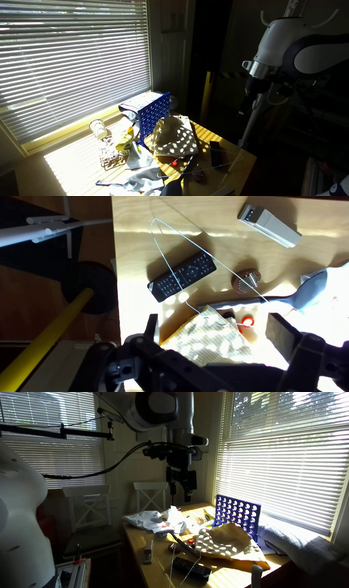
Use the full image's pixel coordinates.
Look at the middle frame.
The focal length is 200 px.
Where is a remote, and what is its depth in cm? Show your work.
Location: (188, 274)
Opposite edges: (152, 294), (211, 258)
Apparent size = sqrt((211 - 152)^2 + (294 - 258)^2) = 69 px
True size ≈ 15.8 cm
Distance = focal length * true size / apparent size = 200 * 15.8 / 69 = 45.8 cm
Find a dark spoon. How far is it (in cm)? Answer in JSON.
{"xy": [302, 295], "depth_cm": 46.5}
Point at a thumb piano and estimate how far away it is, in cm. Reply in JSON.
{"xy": [241, 285], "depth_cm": 47.4}
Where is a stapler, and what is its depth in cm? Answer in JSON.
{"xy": [272, 225], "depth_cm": 39.0}
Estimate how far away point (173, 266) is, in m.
0.472
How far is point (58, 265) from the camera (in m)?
1.239
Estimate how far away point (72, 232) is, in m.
1.180
